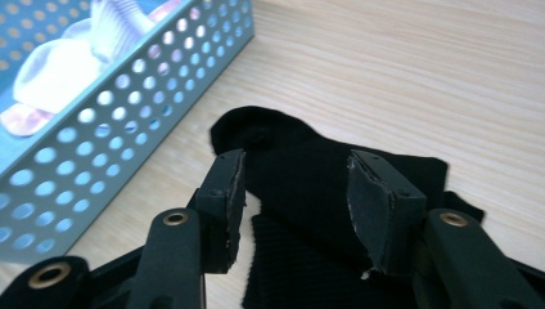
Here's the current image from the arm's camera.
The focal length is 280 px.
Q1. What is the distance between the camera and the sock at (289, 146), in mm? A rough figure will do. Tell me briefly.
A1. The sock at (289, 146) sits 217mm from the camera.

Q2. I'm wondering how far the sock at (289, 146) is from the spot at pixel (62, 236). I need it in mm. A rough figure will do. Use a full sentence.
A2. The real-world distance between the spot at pixel (62, 236) and the sock at (289, 146) is approximately 167mm.

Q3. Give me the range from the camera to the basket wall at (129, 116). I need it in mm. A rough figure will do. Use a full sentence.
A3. Seen from the camera, the basket wall at (129, 116) lies at a depth of 189mm.

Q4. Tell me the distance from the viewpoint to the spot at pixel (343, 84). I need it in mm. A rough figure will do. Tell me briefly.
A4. The camera depth at the spot at pixel (343, 84) is 247mm.

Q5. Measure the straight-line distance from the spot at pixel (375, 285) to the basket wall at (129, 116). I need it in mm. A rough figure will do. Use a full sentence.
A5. The distance from the spot at pixel (375, 285) to the basket wall at (129, 116) is 190mm.

